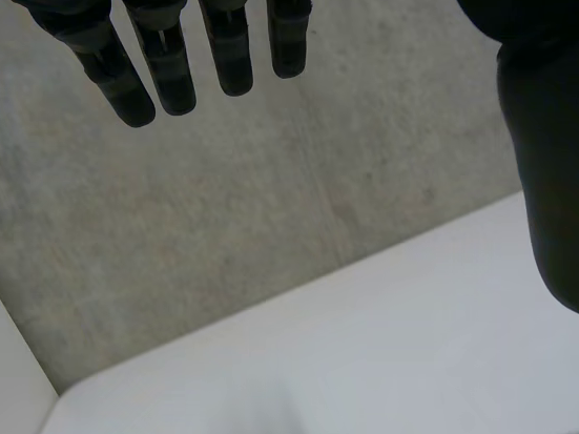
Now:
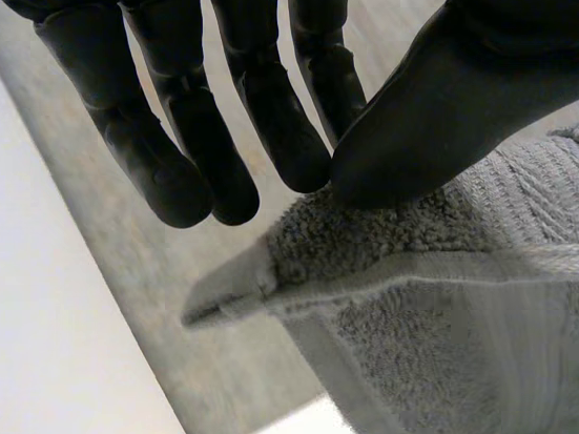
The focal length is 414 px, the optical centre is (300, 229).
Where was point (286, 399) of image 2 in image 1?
[147, 337]
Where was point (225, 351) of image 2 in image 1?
[87, 290]
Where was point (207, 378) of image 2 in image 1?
[66, 315]
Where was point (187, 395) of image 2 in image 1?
[44, 329]
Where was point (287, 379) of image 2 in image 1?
[149, 319]
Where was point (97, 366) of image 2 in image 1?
out of view
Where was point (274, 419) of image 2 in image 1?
[134, 354]
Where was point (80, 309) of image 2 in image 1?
out of view
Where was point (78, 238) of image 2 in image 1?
out of view
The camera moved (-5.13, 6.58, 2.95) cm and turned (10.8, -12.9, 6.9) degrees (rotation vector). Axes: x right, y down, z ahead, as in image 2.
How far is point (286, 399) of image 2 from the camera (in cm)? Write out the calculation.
In image 1: (147, 337)
Lens distortion: small
Corrected for the turn = (147, 337) rotated by (-10.8, 12.9, -6.9) degrees = (258, 430)
Parallax in y = 430 − 399 = 31 px
Pixels from centre = 430 − 229 = 201 px
Depth = (focal length × move down − pixels from centre × move ahead) ÷ parallax = (414 × 6.58 − 201 × 2.95) ÷ 31 = (2724.12 − 592.95) ÷ 31 = 2131.17 ÷ 31 = 68.7 cm
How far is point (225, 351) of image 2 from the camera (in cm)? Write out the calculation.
In image 1: (87, 290)
Lens distortion: small
Corrected for the turn = (87, 290) rotated by (-10.8, 12.9, -6.9) degrees = (200, 384)
Parallax in y = 384 − 351 = 33 px
Pixels from centre = 384 − 229 = 155 px
Depth = (focal length × move down − pixels from centre × move ahead) ÷ parallax = (414 × 6.58 − 155 × 2.95) ÷ 33 = (2724.12 − 457.25) ÷ 33 = 2266.87 ÷ 33 = 68.7 cm
